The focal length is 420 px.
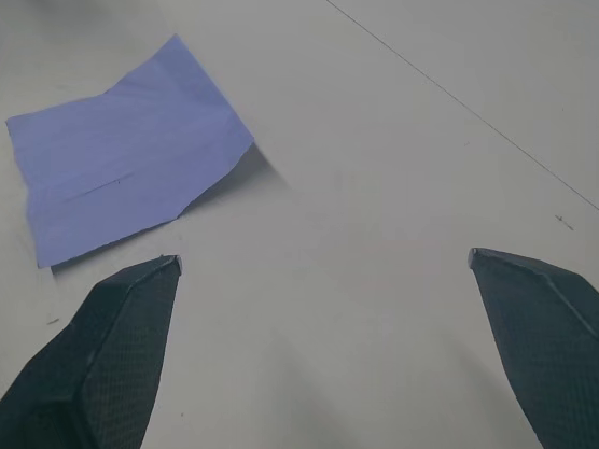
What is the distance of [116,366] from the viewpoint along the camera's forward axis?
0.066m

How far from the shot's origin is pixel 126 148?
0.244 metres

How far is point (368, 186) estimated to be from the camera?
9.48 inches

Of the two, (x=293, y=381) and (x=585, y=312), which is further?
(x=293, y=381)

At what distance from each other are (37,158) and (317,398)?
20.4 cm

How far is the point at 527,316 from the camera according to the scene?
80mm

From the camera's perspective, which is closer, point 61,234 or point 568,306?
point 568,306

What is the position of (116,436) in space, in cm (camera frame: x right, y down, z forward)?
(-2.9, 3.3, 6.5)

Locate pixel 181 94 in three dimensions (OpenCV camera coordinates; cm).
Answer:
(-7.7, -8.5, 27.2)

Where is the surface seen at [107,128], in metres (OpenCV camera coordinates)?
(-0.117, -0.059, 0.253)

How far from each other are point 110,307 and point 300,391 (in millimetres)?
121

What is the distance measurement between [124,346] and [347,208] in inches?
6.85

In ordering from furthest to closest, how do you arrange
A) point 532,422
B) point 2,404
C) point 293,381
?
1. point 293,381
2. point 532,422
3. point 2,404

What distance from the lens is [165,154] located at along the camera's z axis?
0.791 ft

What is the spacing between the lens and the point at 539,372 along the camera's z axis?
77mm

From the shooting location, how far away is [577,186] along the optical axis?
249mm

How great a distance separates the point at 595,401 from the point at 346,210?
172 millimetres

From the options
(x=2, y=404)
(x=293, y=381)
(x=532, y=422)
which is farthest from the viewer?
(x=293, y=381)

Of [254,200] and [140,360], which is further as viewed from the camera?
[254,200]

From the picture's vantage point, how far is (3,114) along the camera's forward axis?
26.3cm

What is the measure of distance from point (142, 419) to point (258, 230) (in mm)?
149

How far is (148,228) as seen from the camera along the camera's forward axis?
0.705ft

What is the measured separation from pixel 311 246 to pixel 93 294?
0.151 metres
